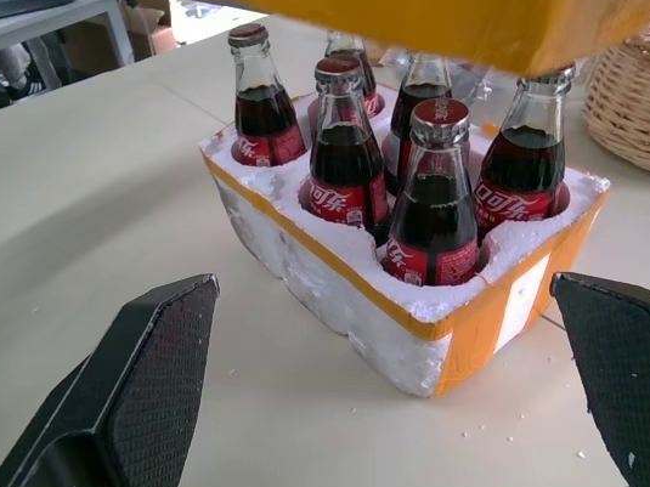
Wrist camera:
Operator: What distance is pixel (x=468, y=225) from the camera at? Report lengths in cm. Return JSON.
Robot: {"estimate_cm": 25}
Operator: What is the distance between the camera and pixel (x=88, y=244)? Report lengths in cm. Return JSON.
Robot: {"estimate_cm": 46}
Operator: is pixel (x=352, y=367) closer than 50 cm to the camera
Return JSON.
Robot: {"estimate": true}
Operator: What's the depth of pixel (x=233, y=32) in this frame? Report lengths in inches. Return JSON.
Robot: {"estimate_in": 12}
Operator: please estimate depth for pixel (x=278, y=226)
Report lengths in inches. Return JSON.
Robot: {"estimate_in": 13}
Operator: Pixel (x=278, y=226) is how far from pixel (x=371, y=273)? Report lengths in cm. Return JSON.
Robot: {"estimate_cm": 9}
